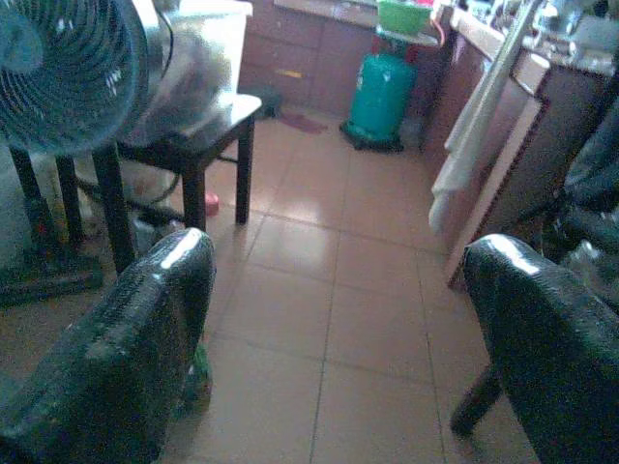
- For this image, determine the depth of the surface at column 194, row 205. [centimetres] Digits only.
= 84.6
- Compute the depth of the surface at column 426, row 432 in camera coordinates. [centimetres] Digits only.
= 78.8
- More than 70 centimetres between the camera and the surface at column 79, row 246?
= yep
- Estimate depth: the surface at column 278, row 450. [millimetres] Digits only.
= 725
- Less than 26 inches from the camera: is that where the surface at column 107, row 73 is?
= yep
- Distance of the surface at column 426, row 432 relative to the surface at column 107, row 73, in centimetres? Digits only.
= 82.5
